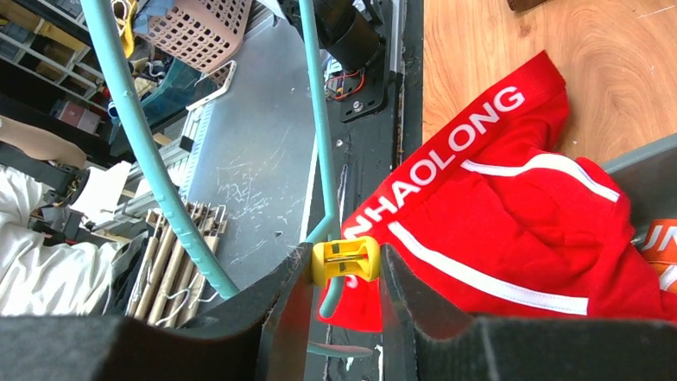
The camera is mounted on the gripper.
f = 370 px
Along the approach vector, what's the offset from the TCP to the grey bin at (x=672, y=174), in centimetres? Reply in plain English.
The approach-axis offset between the TCP and the grey bin is 7.0 cm.
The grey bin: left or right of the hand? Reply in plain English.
With the gripper as reference, the grey bin sits to the right.
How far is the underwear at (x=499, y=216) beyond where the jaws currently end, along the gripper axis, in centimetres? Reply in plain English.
The forward distance from the fingertips along the tool axis to the underwear at (x=499, y=216) is 6.1 cm.
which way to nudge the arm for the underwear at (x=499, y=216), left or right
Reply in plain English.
To line up with the underwear at (x=499, y=216), the gripper must shift right.
